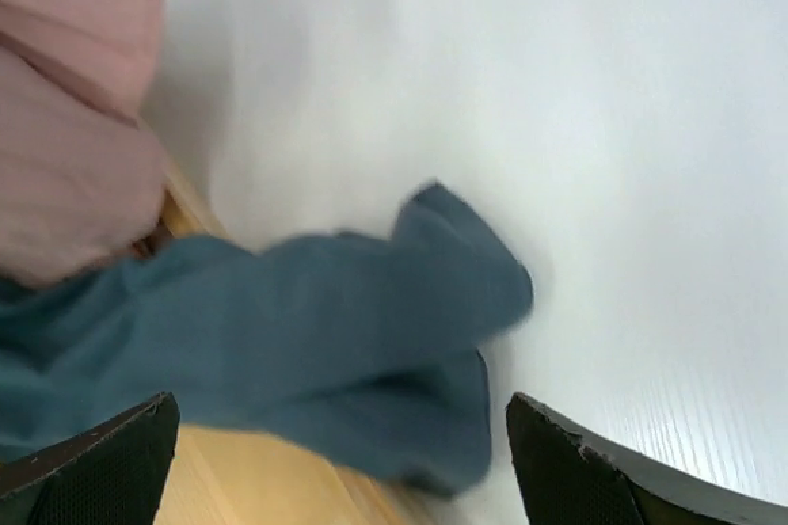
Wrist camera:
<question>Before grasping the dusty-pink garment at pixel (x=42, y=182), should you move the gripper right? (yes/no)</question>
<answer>No</answer>
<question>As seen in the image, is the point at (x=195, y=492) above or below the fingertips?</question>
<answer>Below</answer>
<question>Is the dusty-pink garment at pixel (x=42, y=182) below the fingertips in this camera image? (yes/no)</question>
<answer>No</answer>
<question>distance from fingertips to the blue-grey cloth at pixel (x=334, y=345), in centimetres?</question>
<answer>About 12.6 centimetres</answer>
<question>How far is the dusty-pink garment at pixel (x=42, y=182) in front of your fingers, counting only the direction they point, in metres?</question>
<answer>About 0.140 metres</answer>
